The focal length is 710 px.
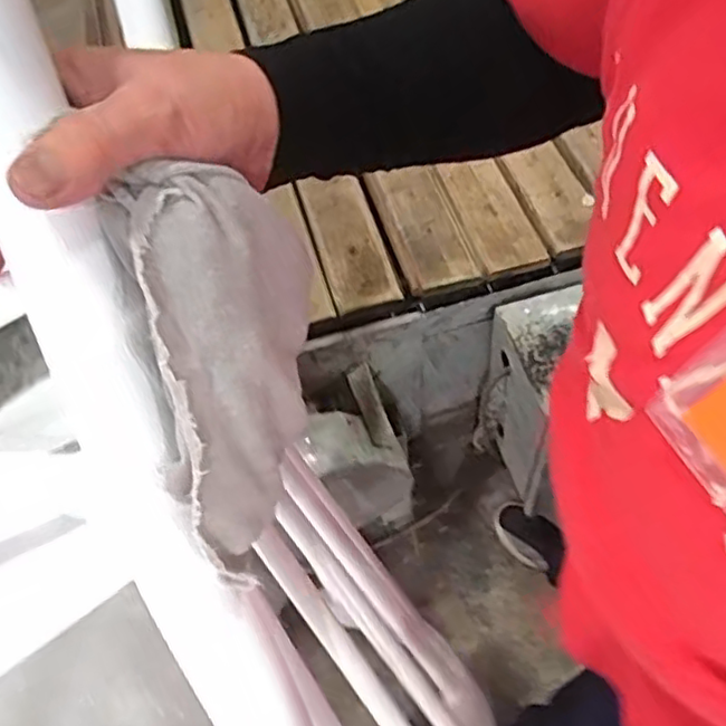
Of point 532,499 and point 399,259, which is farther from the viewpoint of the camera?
point 532,499

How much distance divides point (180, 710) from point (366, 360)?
50.5cm

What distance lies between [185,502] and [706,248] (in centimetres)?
20.7

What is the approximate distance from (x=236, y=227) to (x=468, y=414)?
101.3 cm

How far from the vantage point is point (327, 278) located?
3.203 feet

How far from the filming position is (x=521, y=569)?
1.316m

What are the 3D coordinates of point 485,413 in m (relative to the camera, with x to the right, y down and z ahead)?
(0.196, 0.081, 1.130)

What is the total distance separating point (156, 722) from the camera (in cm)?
59.5

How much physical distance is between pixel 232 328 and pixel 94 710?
477 millimetres

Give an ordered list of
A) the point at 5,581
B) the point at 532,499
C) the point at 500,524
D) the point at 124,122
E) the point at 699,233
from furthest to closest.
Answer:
1. the point at 500,524
2. the point at 532,499
3. the point at 5,581
4. the point at 124,122
5. the point at 699,233

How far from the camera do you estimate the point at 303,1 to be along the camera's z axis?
4.414 feet

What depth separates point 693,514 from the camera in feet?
0.781

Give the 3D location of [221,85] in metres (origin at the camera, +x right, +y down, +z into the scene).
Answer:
(-0.056, -0.109, 0.283)

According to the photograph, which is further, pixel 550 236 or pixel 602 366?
pixel 550 236

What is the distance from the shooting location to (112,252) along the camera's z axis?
0.263 m

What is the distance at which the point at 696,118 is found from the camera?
0.672 feet

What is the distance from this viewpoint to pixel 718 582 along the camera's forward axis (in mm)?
240

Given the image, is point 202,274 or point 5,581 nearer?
point 202,274

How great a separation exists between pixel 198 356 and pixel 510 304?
77.1cm

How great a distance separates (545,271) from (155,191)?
2.657 feet

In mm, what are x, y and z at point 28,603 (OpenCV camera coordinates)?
(-158, 114, 337)

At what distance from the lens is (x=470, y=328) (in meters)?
1.024

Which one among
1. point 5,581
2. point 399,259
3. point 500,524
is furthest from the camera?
point 500,524
